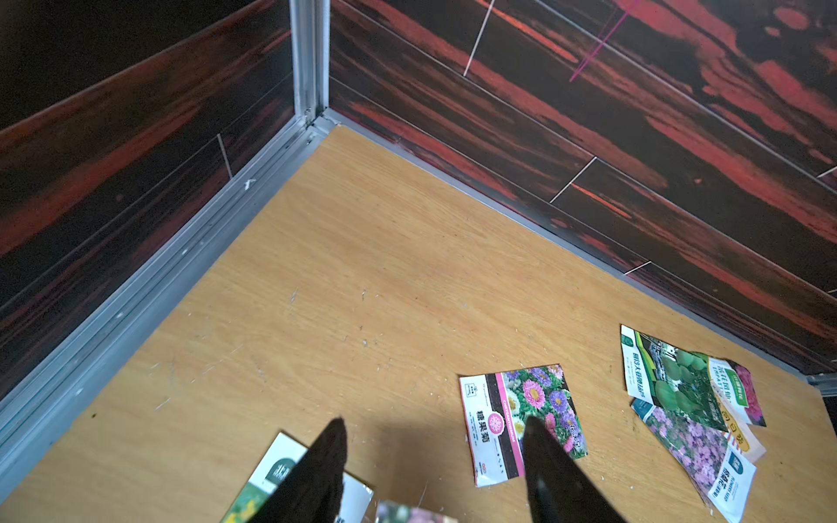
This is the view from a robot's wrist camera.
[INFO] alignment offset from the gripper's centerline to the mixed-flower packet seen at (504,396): right 101 millimeters; down 239 millimeters
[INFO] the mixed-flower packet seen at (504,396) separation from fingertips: 338 millimeters
